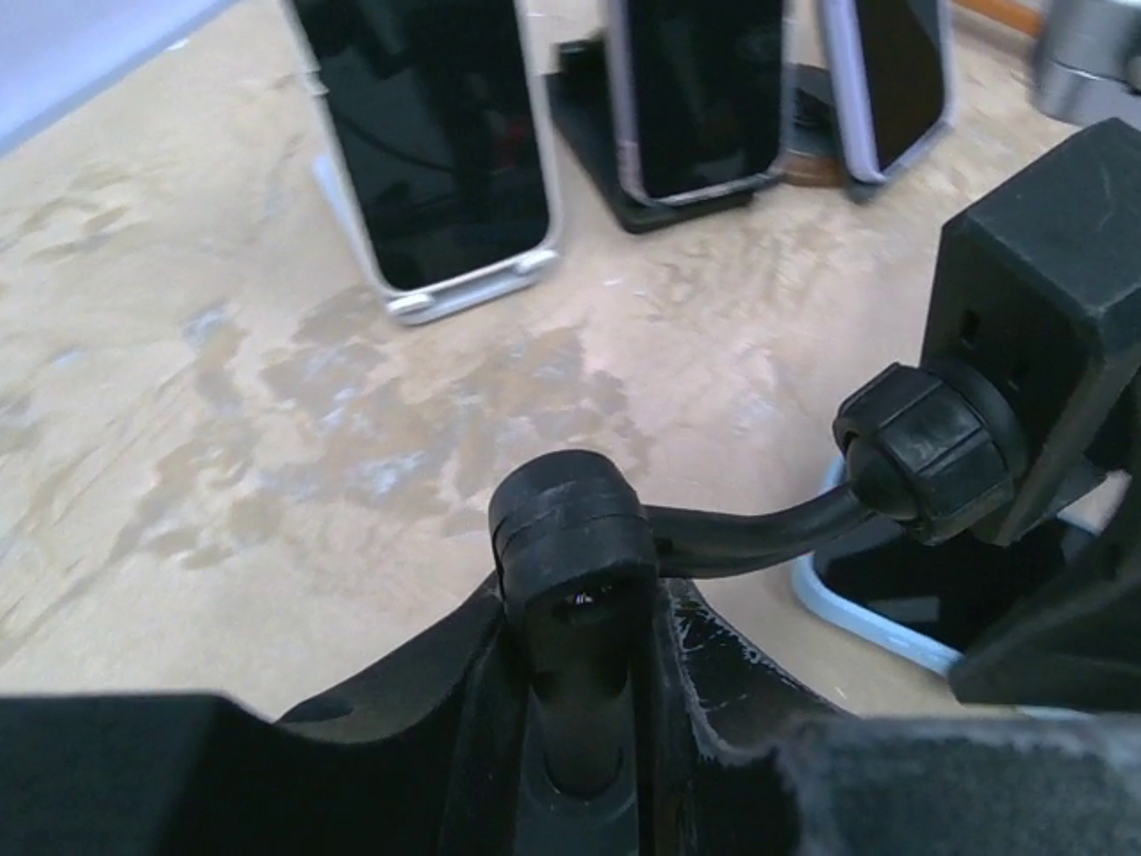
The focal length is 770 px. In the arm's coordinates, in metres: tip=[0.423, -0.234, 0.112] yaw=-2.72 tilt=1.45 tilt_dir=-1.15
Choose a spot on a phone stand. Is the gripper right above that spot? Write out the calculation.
Phone stand: at (580, 81)
Spot straight below the gripper: (597, 565)
Error right in the image ~ -0.016 m
Error up in the image ~ 0.291 m
Image right, in the arm's axes = (cos(yaw), sin(yaw)) = (cos(-2.72), sin(-2.72)) = (-0.912, -0.409)
Image up, in the arm's axes = (-sin(yaw), cos(yaw)) = (0.409, -0.912)
Move = error right * image right + error up * image up = -0.016 * (-0.912, -0.409) + 0.291 * (0.409, -0.912) = (0.134, -0.259) m
Target = tip + move = (0.423, -0.234) + (0.134, -0.259) = (0.557, -0.493) m
Distance to move = sqrt(0.134**2 + (-0.259)**2) = 0.292 m
Lined up (within 0.02 m)? 0.292 >= 0.02, so no
